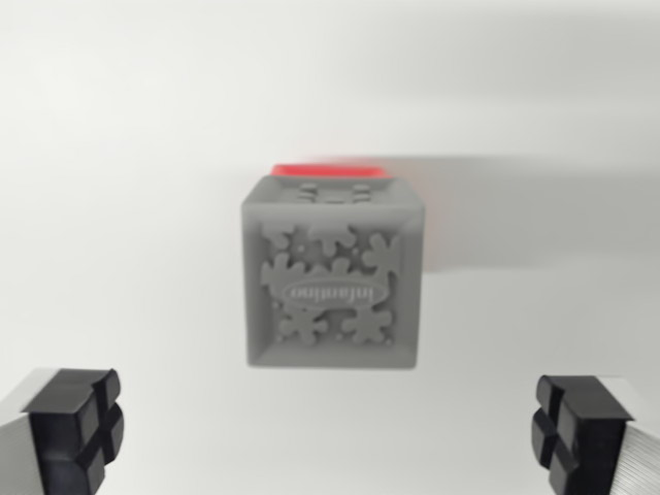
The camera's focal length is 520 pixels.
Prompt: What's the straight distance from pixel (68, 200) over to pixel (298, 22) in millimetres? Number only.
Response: 140

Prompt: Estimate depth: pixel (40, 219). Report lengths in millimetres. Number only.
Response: 259

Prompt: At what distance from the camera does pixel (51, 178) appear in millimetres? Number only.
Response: 254

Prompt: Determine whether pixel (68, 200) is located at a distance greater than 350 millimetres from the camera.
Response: no

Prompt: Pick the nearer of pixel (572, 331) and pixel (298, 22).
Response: pixel (298, 22)

